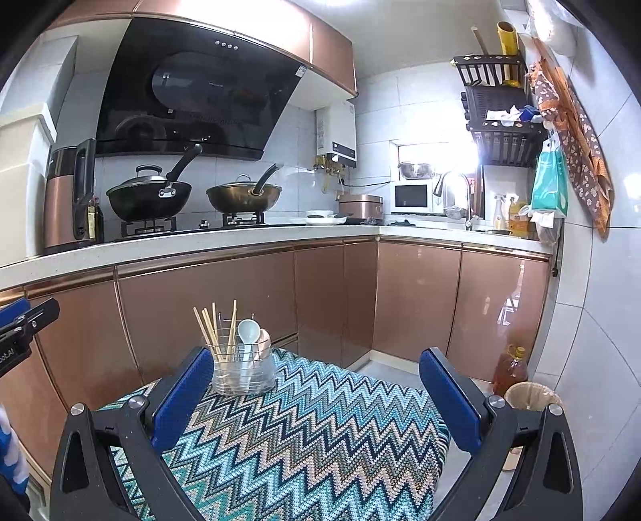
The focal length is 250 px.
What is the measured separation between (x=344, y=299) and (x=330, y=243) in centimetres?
28.2

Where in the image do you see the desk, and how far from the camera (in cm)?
[304,441], 36.2 cm

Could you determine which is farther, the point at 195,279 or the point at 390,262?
the point at 390,262

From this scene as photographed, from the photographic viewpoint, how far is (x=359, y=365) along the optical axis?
1.33m

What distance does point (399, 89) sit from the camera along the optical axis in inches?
56.87

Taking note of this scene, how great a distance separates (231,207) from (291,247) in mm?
328

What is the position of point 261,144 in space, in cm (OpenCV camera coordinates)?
(-29.6, -72.5, 116.5)

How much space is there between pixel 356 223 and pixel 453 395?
1.35 m

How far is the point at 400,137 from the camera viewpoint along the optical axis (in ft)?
5.14

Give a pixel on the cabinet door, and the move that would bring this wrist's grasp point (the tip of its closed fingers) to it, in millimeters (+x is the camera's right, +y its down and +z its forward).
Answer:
(502, 304), offset (839, 77, 751)

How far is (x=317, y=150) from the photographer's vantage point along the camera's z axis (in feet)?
5.18

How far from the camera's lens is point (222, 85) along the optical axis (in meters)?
0.71

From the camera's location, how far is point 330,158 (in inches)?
62.04

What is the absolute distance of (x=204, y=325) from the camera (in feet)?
1.99

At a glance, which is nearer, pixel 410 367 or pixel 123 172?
pixel 123 172

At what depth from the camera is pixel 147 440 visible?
4.7cm

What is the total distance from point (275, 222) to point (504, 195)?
1.48 m

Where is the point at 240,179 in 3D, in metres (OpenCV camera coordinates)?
(-0.353, -0.463, 1.046)

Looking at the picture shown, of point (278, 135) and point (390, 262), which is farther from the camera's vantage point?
point (278, 135)
